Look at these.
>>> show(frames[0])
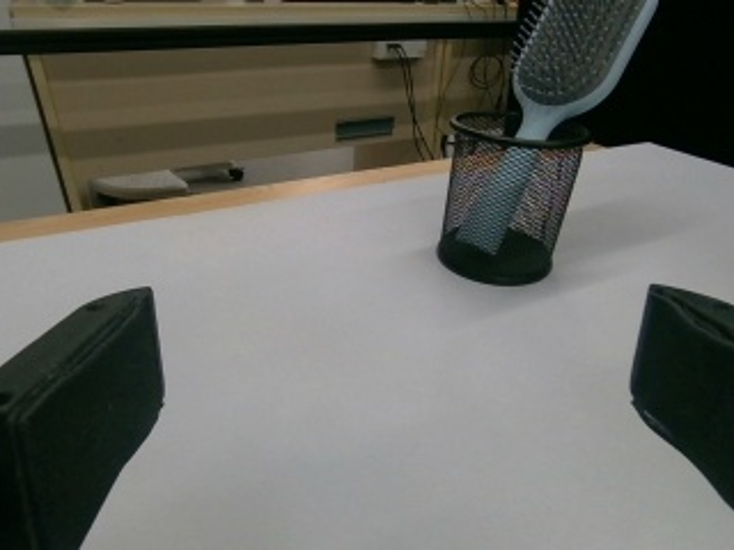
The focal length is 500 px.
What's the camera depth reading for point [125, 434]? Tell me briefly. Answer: About 76 mm.
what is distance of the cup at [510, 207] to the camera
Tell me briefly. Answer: 319 mm from the camera.
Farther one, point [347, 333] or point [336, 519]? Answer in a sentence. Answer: That would be point [347, 333].
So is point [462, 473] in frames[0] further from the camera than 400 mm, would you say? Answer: No.
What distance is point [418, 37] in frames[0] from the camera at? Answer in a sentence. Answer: Point [418, 37] in frames[0] sits about 1243 mm away.
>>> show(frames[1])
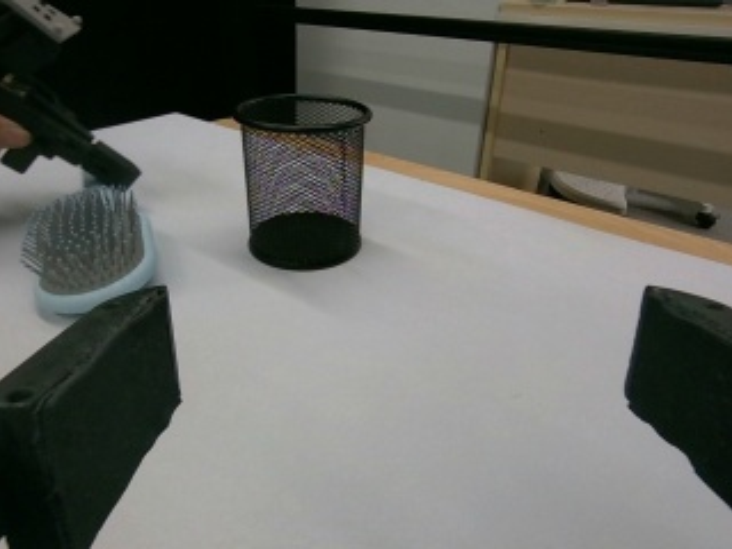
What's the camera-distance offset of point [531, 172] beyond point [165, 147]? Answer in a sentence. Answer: My estimate is 1311 mm.
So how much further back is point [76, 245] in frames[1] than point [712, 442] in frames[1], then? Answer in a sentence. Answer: Point [76, 245] in frames[1] is 211 mm farther back.
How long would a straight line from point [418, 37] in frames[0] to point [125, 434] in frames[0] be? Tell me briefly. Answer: Roughly 1331 mm in a straight line.
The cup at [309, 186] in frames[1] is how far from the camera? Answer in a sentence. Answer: The depth is 305 mm.
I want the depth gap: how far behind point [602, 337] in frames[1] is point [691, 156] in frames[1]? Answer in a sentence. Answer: Point [691, 156] in frames[1] sits 958 mm further back.
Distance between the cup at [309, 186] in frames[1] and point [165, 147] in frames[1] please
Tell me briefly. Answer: Best guess: 332 mm.
